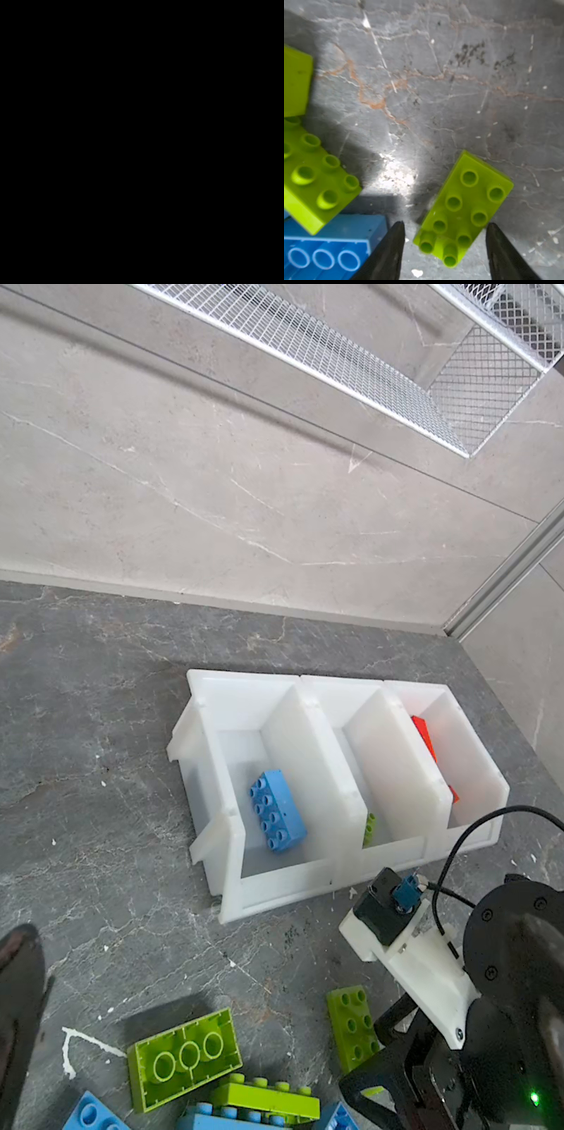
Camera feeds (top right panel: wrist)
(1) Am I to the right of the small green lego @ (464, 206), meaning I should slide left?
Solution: No.
